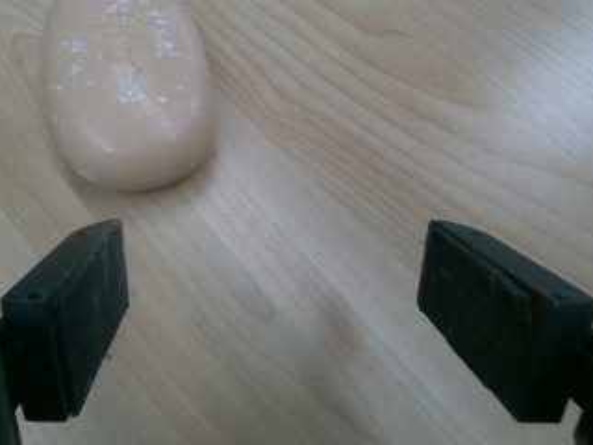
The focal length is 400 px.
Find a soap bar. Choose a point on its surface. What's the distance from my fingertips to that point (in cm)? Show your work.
Where the fingertips would meet: pixel (273, 245), depth ≈ 11.2 cm
Soap bar: pixel (123, 60), depth ≈ 13.3 cm
Forward = object depth - fingertip depth = 13.3 - 11.2 = 2.1 cm
Right of the fingertips ≈ -4.8 cm
Down from the fingertips ≈ -6.0 cm
Distance = sqrt(forward^2 + right^2 + down^2) = sqrt(2.1^2 + (-4.8)^2 + (-6.0)^2) = 8.0 cm
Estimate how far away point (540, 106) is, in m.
0.170
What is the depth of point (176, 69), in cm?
13.4
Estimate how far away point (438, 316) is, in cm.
8.9
